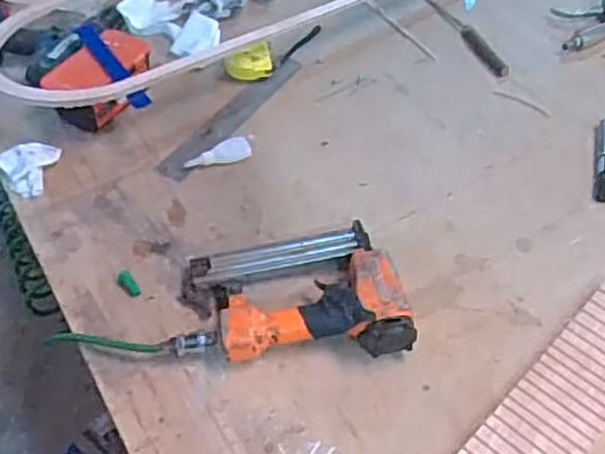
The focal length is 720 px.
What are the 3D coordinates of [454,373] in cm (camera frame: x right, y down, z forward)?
(15.8, 15.2, 73.5)

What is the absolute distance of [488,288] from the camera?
2.613 feet

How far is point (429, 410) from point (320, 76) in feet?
1.70

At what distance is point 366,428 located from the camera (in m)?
0.70

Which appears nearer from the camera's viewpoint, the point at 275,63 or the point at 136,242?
the point at 136,242

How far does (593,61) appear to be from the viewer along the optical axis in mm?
1033

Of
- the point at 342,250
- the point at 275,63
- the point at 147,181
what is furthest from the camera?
the point at 275,63

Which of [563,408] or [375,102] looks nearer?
[563,408]

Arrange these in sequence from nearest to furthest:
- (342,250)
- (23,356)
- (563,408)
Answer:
(563,408), (342,250), (23,356)

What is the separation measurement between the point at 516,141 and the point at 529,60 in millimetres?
175

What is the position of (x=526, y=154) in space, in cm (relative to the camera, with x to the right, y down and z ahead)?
(28.9, -9.3, 91.1)

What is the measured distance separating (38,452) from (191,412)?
93.3cm

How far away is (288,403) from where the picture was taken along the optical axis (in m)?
0.72

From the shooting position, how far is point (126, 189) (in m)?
0.91

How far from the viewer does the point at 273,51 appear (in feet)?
3.41

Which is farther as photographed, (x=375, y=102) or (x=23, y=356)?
(x=23, y=356)

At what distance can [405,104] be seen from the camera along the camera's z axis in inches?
38.87

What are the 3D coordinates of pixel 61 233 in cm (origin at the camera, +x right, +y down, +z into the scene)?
(-28.7, 0.8, 86.3)

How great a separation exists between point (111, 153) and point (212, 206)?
0.573 feet

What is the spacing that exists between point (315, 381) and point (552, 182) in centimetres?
39.2

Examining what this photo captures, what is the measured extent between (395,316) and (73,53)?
59.0 centimetres

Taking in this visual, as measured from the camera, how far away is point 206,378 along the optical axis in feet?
2.42

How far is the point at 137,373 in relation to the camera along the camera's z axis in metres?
0.74
